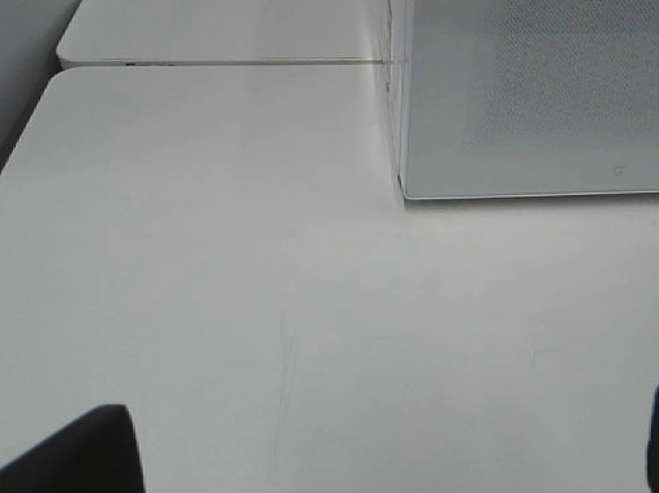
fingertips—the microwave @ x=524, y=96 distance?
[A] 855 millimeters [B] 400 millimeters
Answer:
[B] 400 millimeters
